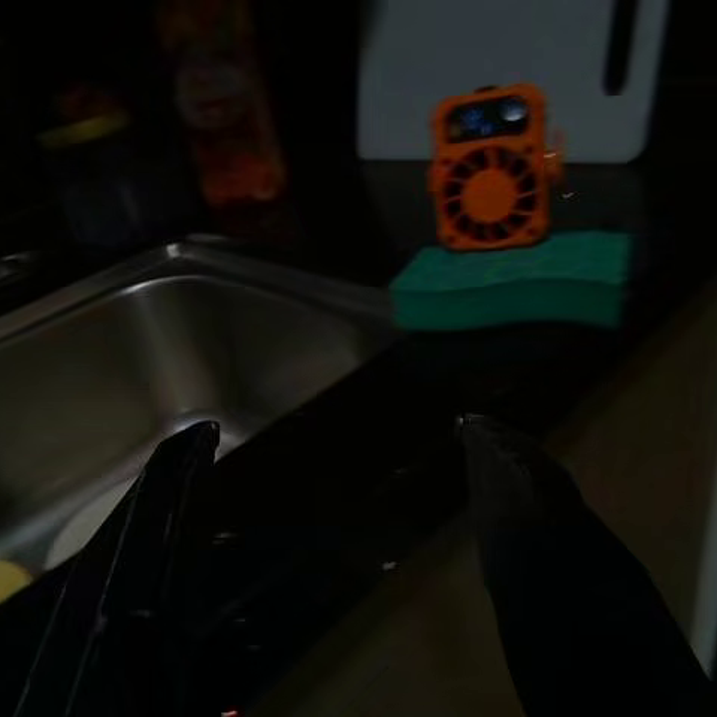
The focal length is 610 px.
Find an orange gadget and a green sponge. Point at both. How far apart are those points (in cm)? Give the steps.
Orange gadget: at (493, 168), depth ~ 32.9 cm
Green sponge: at (569, 277), depth ~ 29.0 cm
Gap across the image ~ 6.8 cm
Depth gap = 32.9 - 29.0 = 3.9 cm
Distance = sqrt(gap across the image**2 + depth gap**2) = sqrt(6.8**2 + 3.9**2) = 7.8 cm
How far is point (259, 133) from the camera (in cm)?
60.2
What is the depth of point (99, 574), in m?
0.07
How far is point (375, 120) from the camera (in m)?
0.66
